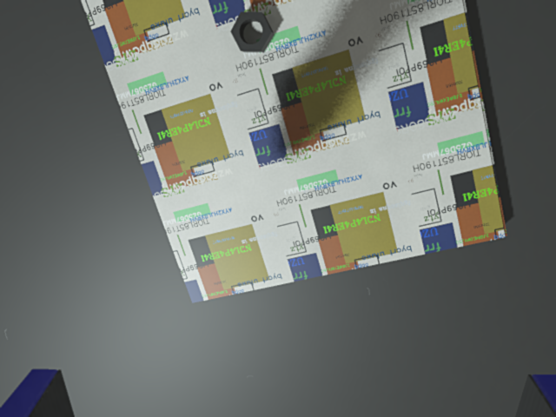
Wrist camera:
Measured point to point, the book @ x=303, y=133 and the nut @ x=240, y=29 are 4 cm apart.
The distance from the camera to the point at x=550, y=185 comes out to 17 cm.
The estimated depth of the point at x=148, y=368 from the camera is 22 cm.
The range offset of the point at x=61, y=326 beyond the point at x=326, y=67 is 6 cm.
